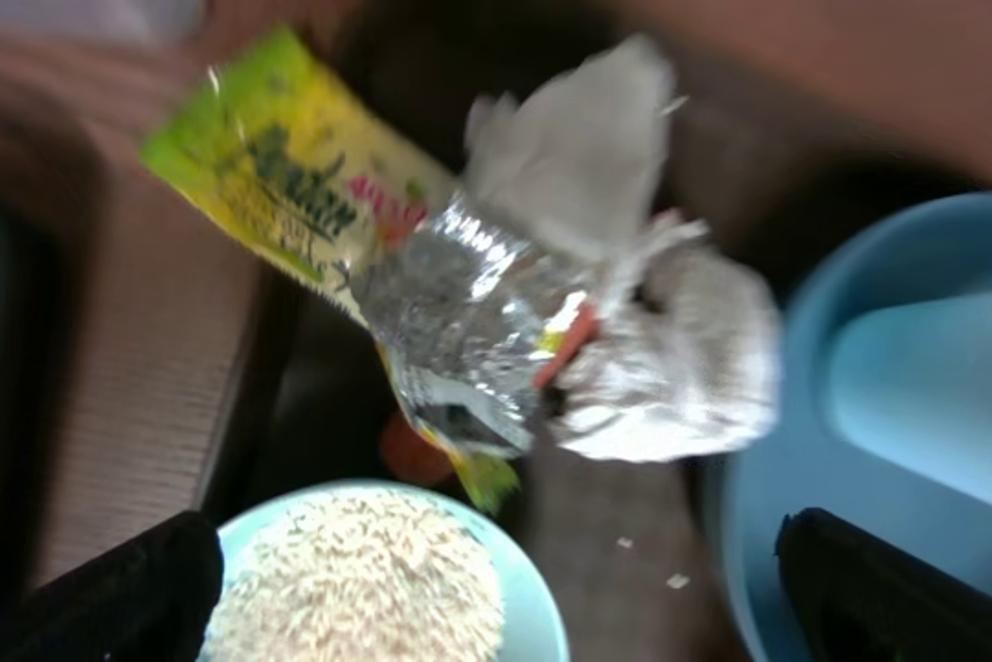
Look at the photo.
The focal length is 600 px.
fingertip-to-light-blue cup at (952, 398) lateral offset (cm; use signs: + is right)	+13.5
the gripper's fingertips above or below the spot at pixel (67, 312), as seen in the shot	below
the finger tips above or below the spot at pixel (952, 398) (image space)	below
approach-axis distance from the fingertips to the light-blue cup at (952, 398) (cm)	7.8
